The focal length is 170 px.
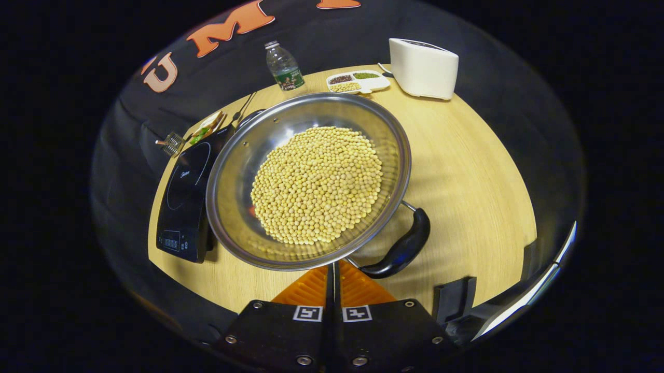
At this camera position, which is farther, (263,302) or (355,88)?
(355,88)

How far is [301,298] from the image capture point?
0.086 m

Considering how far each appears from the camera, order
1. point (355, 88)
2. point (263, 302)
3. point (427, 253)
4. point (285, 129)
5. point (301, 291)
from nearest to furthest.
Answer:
point (263, 302)
point (301, 291)
point (427, 253)
point (285, 129)
point (355, 88)

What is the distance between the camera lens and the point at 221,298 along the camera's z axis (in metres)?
0.209

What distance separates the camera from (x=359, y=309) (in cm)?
6.8

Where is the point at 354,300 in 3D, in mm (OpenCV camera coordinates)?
(15, 66, 84)

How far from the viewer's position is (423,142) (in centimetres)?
23.8

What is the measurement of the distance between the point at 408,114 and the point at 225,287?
0.499 meters

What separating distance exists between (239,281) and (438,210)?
0.313 m

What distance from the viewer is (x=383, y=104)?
0.300 m

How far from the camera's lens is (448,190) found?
0.198 metres

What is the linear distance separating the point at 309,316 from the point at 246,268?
0.672 ft

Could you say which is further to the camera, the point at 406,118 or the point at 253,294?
the point at 406,118

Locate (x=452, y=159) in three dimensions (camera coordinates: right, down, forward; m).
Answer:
(0.197, -0.078, 0.213)

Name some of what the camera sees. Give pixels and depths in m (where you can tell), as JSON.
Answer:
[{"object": "induction cooktop", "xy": [184, 191]}, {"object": "black handle", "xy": [402, 248]}, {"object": "counter", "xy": [466, 171], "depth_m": 0.198}, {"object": "steel pot", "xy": [244, 171]}]

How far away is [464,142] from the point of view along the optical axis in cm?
21.8

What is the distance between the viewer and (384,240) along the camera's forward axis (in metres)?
0.199

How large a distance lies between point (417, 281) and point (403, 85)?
15.95 inches
